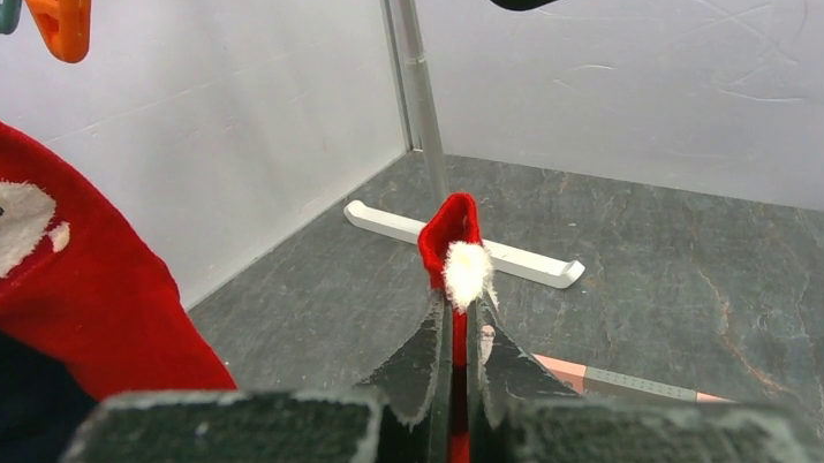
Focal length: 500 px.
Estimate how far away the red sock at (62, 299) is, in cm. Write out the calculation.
True span ≈ 6.8 cm
Edge pixels: (28, 345), (125, 219)
Span in pixels = √((125 - 28)² + (345 - 219)²) = 159 px
Depth = focal length × true span / span in pixels = 500 × 6.8 / 159 = 21.4 cm
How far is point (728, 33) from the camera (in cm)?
65.0
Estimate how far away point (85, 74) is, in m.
0.51
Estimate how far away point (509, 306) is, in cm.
57.3
